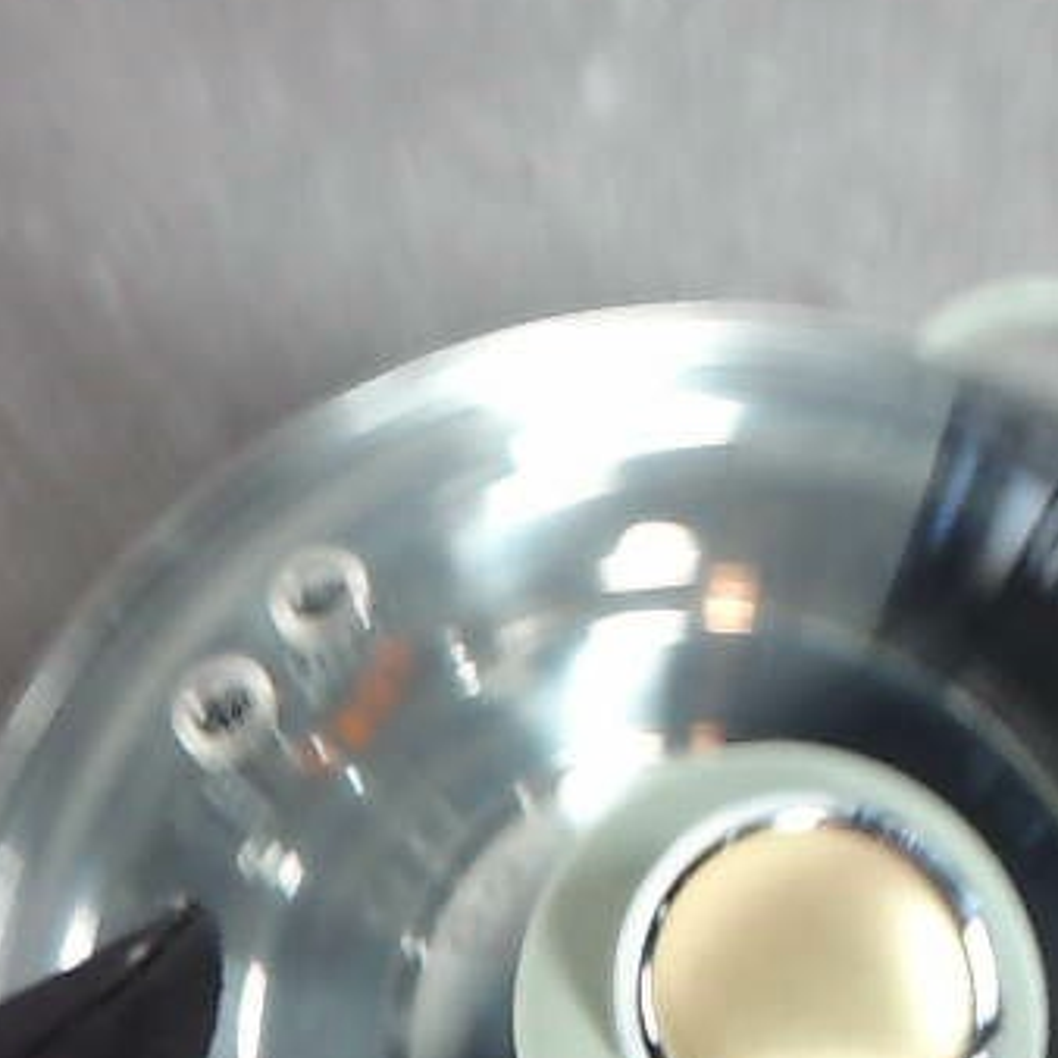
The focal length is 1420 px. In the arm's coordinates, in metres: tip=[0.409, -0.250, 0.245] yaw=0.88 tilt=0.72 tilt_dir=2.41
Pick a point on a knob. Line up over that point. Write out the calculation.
Knob: at (787, 1009)
Going straight down, the gripper lands at: (687, 999)
Offset right in the image ≈ 0.012 m
Offset up in the image ≈ -0.002 m
Image right, in the arm's axes = (cos(yaw), sin(yaw)) = (cos(0.88), sin(0.88)) = (0.637, 0.771)
Image up, in the arm's axes = (-sin(yaw), cos(yaw)) = (-0.771, 0.637)
Move = offset right × image right + offset up × image up = 0.012 × (0.637, 0.771) + (-0.002) × (-0.771, 0.637) = (0.009, 0.008) m
Target = tip + move = (0.409, -0.250) + (0.009, 0.008) = (0.418, -0.242) m
Distance to move = √(0.009² + 0.008²) = 0.012 m
Already lined up (within 0.02 m)? 0.012 < 0.02, so yes
